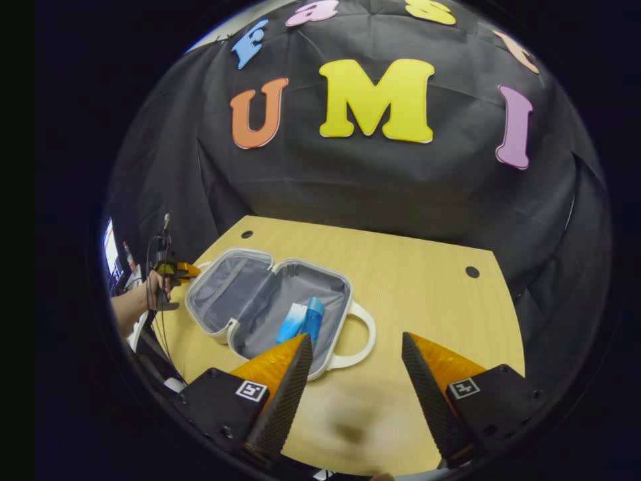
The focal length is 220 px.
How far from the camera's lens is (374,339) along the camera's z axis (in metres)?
0.399

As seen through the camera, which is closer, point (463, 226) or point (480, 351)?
point (480, 351)

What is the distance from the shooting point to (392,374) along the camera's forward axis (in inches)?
13.23

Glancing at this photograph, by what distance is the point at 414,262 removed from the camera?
62.2cm

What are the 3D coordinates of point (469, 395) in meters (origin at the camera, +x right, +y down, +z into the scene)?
(0.059, 0.072, 0.052)

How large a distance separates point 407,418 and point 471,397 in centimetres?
36.2

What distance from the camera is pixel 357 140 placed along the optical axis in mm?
637

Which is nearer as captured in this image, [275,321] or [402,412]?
[402,412]

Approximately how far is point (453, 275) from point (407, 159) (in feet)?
1.426

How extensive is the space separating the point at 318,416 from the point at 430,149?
82.9 centimetres

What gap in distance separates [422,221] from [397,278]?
0.291 metres

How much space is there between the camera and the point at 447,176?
0.592 metres

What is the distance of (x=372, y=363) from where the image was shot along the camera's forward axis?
0.365 m

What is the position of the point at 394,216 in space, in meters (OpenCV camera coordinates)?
(0.264, -0.104, 0.752)

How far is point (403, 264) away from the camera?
0.620 meters

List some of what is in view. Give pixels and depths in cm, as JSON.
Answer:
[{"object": "table", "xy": [422, 294], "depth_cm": 51.2}]

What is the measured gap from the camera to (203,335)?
43.4cm
